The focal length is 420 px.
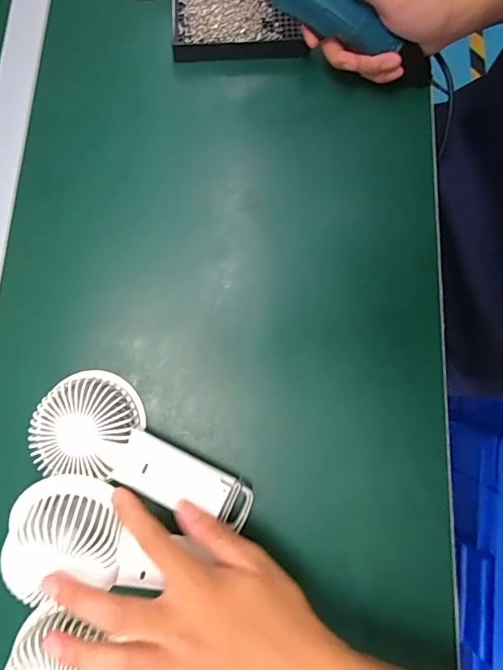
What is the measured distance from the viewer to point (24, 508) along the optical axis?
0.997 feet

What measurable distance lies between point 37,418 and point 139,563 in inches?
5.05

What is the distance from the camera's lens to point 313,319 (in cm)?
37.9

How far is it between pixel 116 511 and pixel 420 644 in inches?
9.97

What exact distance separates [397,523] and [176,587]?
7.25 inches

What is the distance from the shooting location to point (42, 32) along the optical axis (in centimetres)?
37.7

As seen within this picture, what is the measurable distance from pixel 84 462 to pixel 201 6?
430 mm

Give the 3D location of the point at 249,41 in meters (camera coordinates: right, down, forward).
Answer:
(-0.002, -0.288, 0.374)

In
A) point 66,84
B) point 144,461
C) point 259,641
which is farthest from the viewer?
point 66,84

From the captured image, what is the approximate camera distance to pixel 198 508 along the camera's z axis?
0.322 metres

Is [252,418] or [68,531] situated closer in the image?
[68,531]

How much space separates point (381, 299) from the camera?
15.03 inches

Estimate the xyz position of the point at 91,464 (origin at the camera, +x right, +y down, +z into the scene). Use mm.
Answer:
(-121, 95, 318)

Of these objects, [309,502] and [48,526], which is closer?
[48,526]

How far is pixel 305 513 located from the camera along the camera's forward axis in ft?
1.214

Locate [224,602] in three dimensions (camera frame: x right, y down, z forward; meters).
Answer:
(-0.019, 0.165, 0.289)

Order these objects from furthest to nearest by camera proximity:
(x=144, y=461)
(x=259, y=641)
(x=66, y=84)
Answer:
1. (x=66, y=84)
2. (x=144, y=461)
3. (x=259, y=641)

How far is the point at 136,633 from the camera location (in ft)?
0.922

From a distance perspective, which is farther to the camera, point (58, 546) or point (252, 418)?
point (252, 418)

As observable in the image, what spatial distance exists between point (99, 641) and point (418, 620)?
0.238m

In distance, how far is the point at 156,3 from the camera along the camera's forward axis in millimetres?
393

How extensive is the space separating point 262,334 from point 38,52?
36.9 cm

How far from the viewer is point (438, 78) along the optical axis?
0.399m
